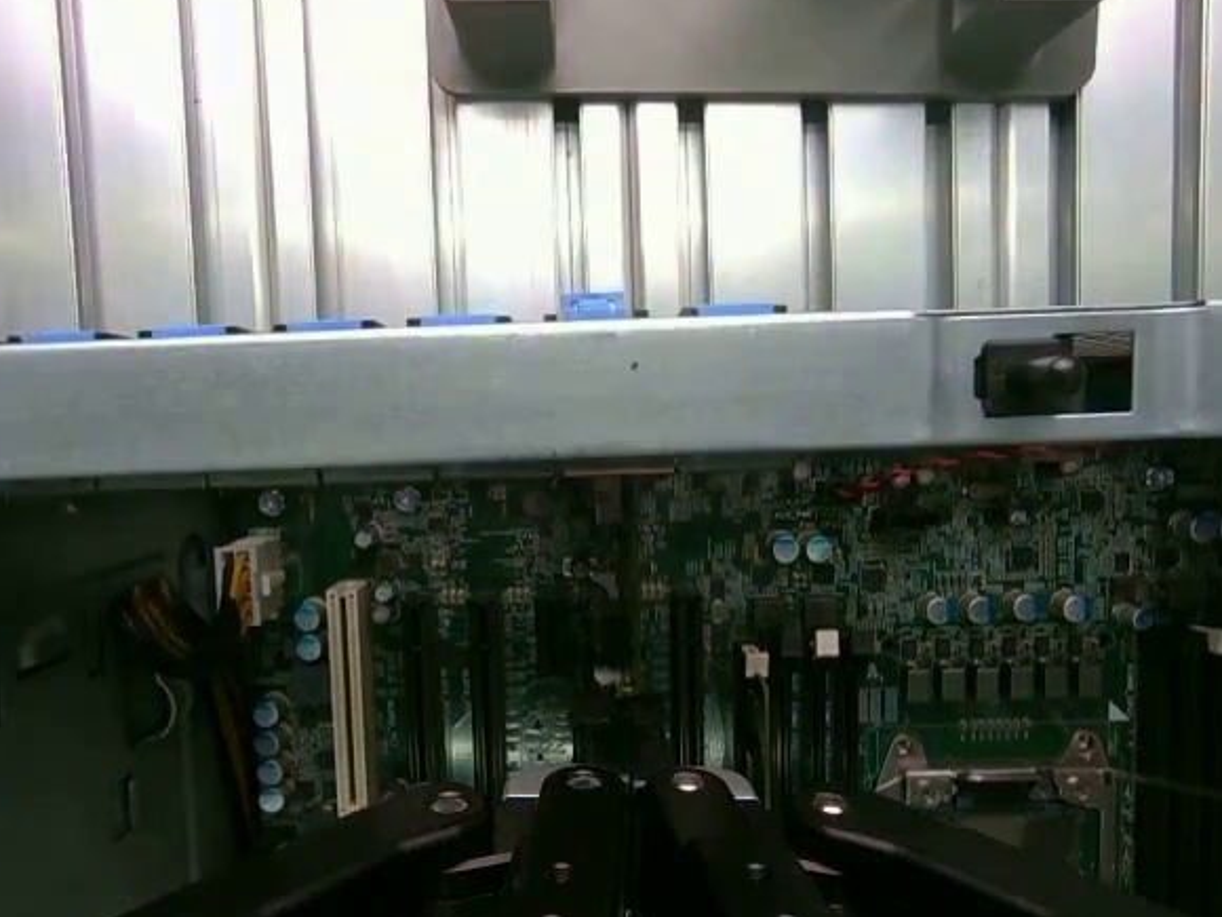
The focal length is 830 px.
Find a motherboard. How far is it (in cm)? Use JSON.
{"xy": [913, 627], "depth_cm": 25.3}
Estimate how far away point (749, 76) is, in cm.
25.9
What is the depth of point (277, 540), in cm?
25.3
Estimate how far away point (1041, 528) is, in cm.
25.1
